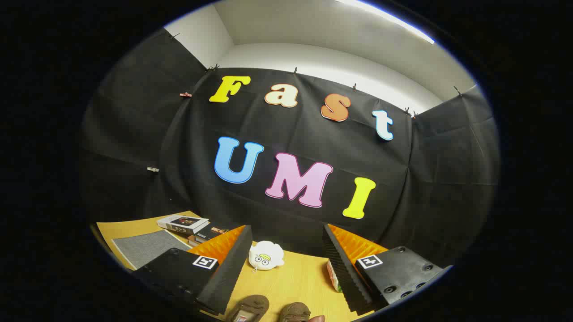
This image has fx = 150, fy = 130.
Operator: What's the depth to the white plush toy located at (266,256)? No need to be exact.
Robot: Approx. 49 cm
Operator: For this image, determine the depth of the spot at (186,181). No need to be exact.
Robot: Approx. 92 cm
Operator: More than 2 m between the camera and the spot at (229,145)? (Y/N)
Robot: N
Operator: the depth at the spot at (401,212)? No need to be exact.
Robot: Approx. 77 cm
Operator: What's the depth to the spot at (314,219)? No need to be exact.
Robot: Approx. 85 cm
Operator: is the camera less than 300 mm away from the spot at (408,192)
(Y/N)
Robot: N
